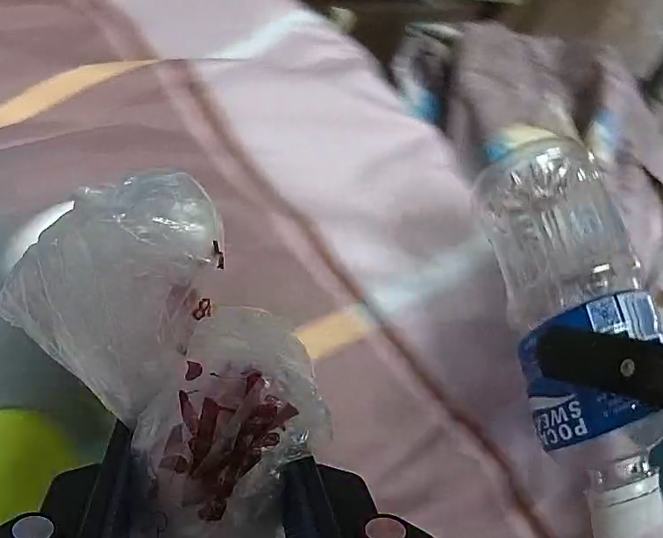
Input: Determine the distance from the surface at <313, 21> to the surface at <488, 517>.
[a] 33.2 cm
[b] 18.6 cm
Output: [a]
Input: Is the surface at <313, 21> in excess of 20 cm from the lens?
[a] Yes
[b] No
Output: [a]
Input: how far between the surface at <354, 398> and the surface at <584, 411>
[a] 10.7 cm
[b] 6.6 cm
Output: [a]
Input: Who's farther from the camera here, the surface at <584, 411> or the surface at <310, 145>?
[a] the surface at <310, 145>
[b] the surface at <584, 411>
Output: [a]
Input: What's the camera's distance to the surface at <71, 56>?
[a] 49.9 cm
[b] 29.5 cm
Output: [b]
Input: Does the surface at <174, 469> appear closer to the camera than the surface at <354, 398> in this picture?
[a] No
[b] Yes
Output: [b]
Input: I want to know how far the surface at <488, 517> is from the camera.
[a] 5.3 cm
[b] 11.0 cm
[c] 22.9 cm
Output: [c]
